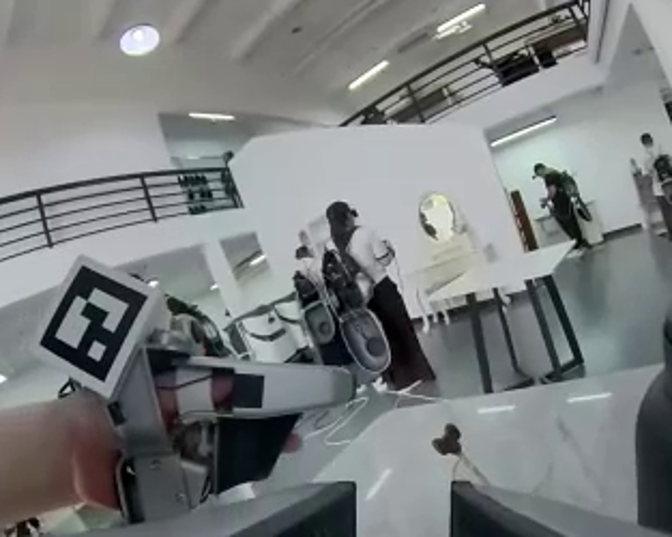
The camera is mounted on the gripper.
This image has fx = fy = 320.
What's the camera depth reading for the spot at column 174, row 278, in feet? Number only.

20.1

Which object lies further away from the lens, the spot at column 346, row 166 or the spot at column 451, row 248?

spot at column 346, row 166

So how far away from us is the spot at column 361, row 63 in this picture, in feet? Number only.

24.9

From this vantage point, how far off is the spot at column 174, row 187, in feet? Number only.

16.8

